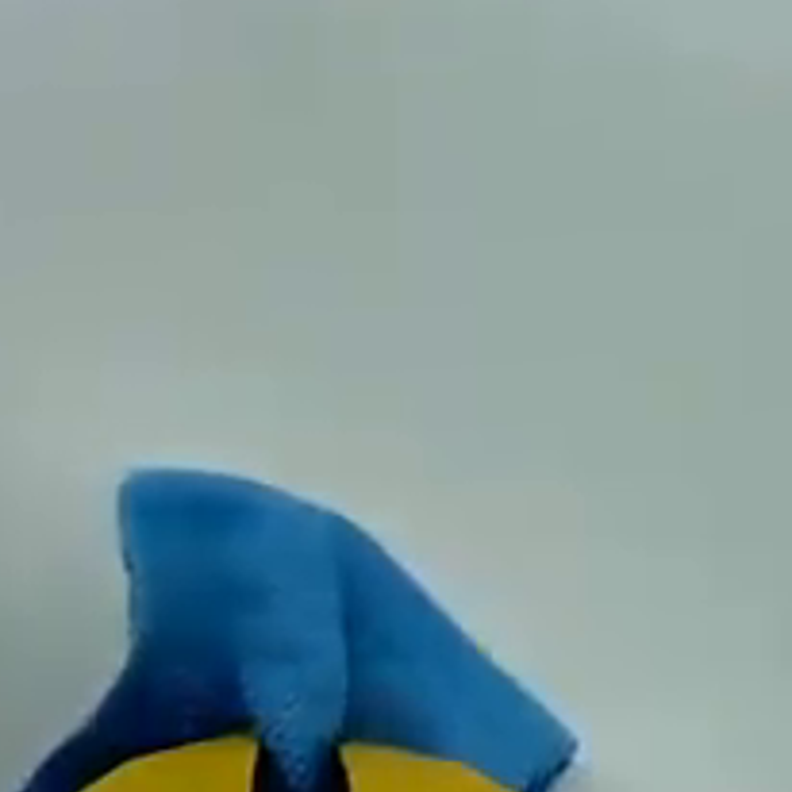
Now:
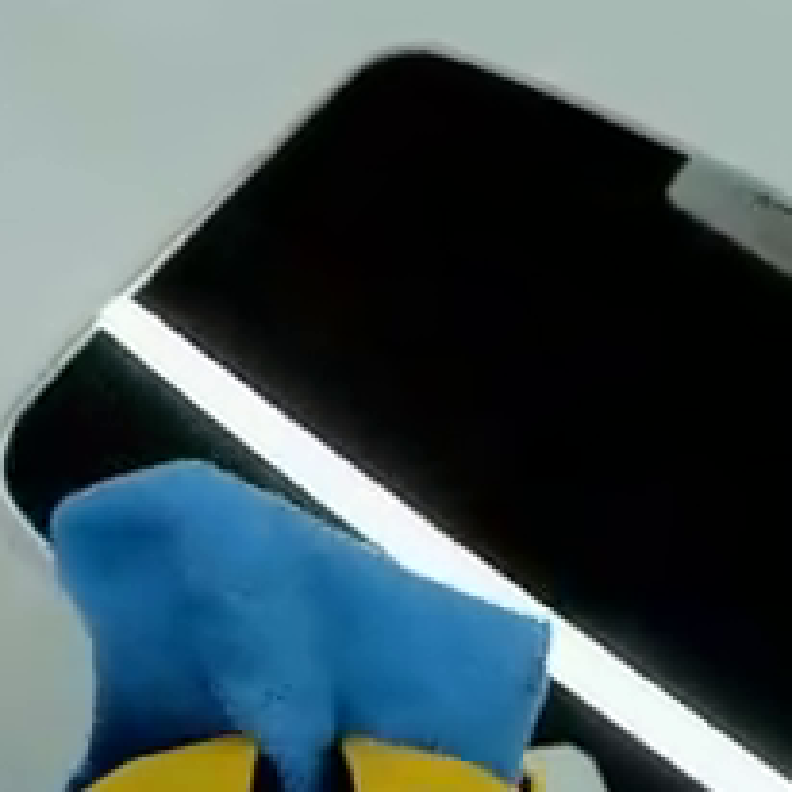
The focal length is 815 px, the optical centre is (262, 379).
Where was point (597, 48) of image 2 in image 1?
[573, 623]
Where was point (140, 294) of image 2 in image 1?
out of view
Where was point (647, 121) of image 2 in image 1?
[632, 784]
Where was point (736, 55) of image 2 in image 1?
[777, 611]
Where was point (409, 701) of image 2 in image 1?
moved
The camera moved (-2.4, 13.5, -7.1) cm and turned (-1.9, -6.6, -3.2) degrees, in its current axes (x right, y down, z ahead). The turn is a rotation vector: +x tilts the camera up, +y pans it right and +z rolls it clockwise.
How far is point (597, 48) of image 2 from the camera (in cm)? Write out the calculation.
Match in image 1: (573, 623)
Lens distortion: too large to triangulate
Depth by eye ~ 19.9 cm
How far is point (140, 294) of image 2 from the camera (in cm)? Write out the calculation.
Match in image 1: out of view, so can't triangulate
Depth by eye ~ 19.1 cm
